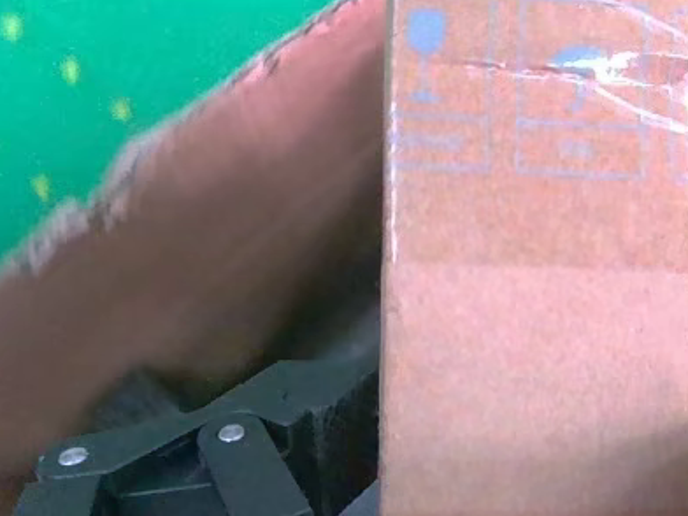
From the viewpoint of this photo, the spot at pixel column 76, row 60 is 56.5 cm away.
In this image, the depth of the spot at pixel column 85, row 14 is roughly 57.2 cm.
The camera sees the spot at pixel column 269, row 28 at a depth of 55.6 cm.
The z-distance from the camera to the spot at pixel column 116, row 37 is 56.6 cm.
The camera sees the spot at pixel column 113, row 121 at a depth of 55.3 cm.
